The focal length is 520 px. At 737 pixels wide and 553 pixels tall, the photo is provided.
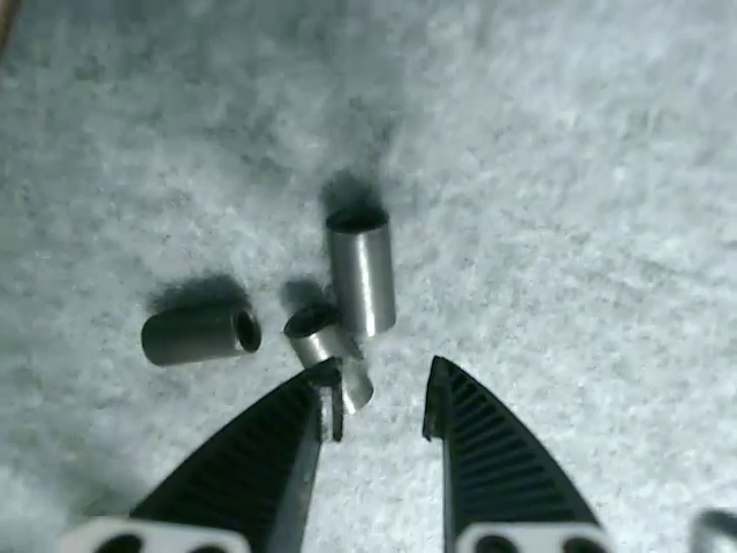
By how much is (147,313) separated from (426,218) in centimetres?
10.0

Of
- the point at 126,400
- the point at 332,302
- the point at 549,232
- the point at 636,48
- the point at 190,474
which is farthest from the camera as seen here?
the point at 126,400

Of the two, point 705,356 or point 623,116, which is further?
point 705,356

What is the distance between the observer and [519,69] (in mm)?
123

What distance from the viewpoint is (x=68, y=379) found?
0.644ft

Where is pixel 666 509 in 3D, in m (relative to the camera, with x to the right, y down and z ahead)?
(0.107, 0.088, 0.196)

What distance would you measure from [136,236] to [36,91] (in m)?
0.046

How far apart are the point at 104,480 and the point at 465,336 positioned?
6.89 inches

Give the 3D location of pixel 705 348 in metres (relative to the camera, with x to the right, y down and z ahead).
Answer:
(0.097, 0.022, 0.157)

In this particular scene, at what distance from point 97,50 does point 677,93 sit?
14.2cm

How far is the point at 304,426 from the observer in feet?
0.334

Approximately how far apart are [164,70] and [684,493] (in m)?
0.220

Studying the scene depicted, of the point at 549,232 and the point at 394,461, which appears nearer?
the point at 549,232

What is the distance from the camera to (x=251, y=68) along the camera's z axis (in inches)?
5.11

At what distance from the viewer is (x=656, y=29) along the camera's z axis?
0.116 meters

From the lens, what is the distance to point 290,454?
0.094 meters

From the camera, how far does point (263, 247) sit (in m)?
0.156

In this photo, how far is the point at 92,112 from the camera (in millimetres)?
140

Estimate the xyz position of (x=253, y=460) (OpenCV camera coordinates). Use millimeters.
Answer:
(-22, 32, 91)

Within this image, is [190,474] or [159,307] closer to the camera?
[190,474]

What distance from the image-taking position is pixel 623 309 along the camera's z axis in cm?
15.3

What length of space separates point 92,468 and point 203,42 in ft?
0.615

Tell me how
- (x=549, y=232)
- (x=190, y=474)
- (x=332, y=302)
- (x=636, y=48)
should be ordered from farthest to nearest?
1. (x=332, y=302)
2. (x=549, y=232)
3. (x=636, y=48)
4. (x=190, y=474)
